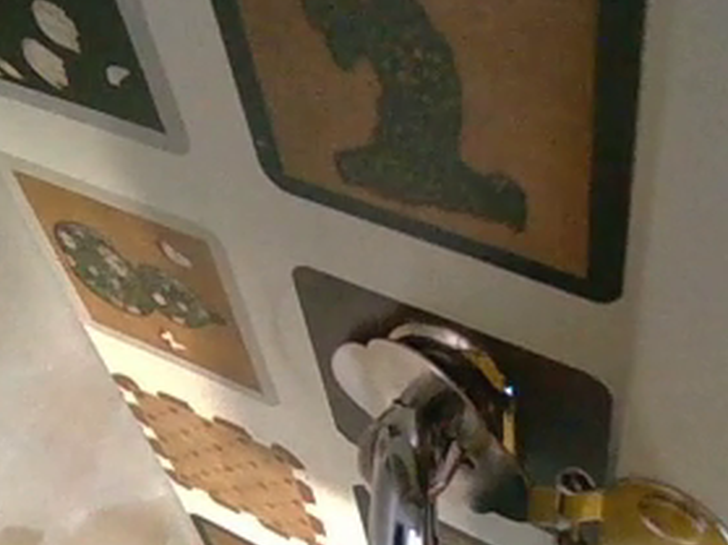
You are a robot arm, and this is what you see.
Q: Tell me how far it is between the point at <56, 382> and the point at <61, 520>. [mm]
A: 22 millimetres
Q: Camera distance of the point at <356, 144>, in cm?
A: 6 centimetres
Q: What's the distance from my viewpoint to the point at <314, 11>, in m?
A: 0.06 metres
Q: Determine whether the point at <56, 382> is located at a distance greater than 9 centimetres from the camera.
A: Yes
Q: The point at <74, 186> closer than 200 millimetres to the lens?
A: Yes
